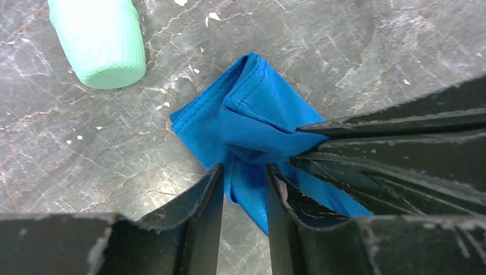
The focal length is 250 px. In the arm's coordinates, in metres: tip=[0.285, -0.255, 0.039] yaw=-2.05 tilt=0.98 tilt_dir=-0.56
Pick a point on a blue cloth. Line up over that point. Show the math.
Blue cloth: pixel (235, 125)
Where the gripper would land: (241, 168)
Error right in the image ≈ -0.008 m
Error up in the image ≈ 0.020 m
Image right, in the arm's axes = (cos(yaw), sin(yaw)) = (cos(-2.05), sin(-2.05)) = (-0.461, -0.887)
Image up, in the arm's axes = (-sin(yaw), cos(yaw)) = (0.887, -0.461)
Move = error right · image right + error up · image up = -0.008 · (-0.461, -0.887) + 0.020 · (0.887, -0.461) = (0.021, -0.002) m
Goal = tip + move = (0.285, -0.255) + (0.021, -0.002) = (0.306, -0.257) m
Length of the move = √(0.021² + (-0.002)²) = 0.021 m
Lined up to begin with (within 0.02 m)? 0.021 ≥ 0.02, so no
